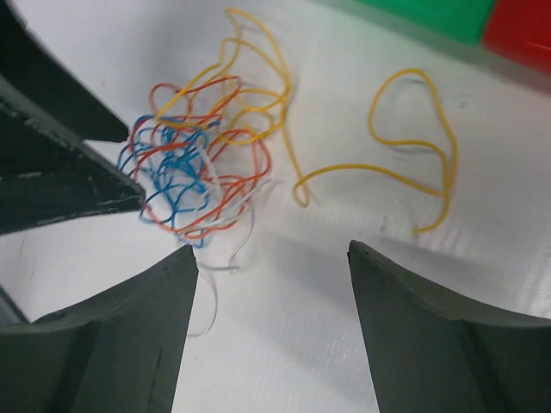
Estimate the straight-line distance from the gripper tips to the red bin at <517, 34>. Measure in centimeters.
That's about 12.3 centimeters.

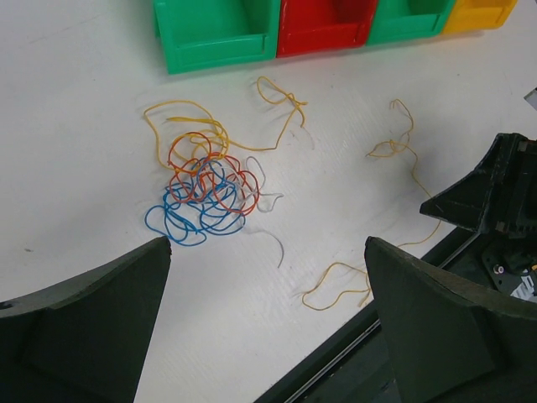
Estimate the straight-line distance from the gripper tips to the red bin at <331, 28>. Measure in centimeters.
That's about 31.7 centimeters.

